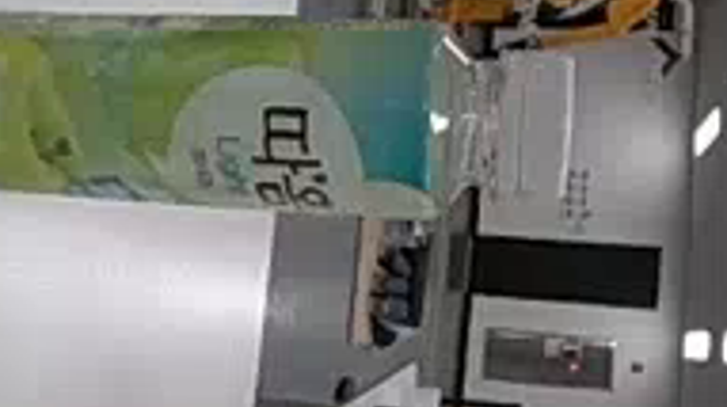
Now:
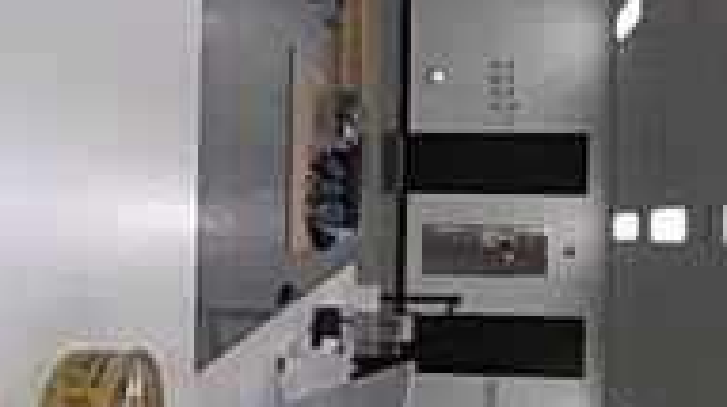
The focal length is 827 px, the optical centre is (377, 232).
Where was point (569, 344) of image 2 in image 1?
out of view
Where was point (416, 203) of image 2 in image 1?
[481, 306]
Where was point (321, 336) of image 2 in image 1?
out of view
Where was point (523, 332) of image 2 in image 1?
out of view
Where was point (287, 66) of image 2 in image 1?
hidden
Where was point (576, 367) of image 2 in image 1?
out of view
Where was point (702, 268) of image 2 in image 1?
out of view
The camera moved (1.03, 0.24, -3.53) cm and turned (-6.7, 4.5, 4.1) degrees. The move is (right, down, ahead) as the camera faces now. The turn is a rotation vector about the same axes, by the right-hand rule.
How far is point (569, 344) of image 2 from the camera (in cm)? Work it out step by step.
Match in image 1: out of view, so can't triangulate
Depth by eye ≈ 1056.3 cm
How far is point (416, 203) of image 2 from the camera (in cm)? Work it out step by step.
Match in image 1: (481, 306)
Lens distortion: small
With the camera's turn undone = (481, 306) rotated by (6.7, -4.5, -4.1) degrees = (417, 204)
Shift in x = 417 - 416 = 1 px, too small to triangulate
Depth by eye ≈ 1075.0 cm
